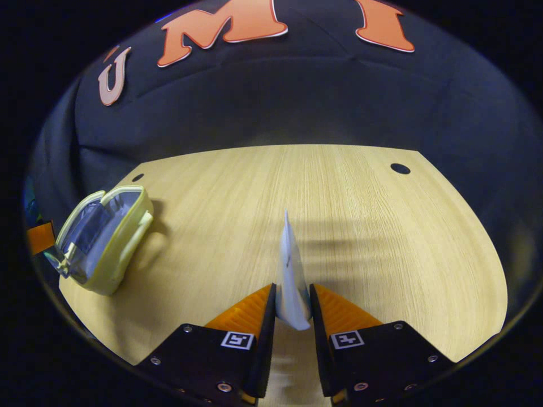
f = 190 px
Estimate the camera's range to the spot at (301, 168). Measure in centimeters. 41
Estimate the camera's range to the spot at (153, 229). Measure in centimeters. 32
Estimate the camera's range to the spot at (334, 206). Measure in centimeters. 30
Estimate the camera's range to the spot at (238, 272). Measure in centimeters. 23
Estimate the camera's range to the spot at (395, 213). Measure in centimeters. 26
Estimate the camera's range to the spot at (337, 327). Measure in centimeters. 7
Does the spot at (333, 206) fall at a range of less than 20cm from the camera? (Y/N) N
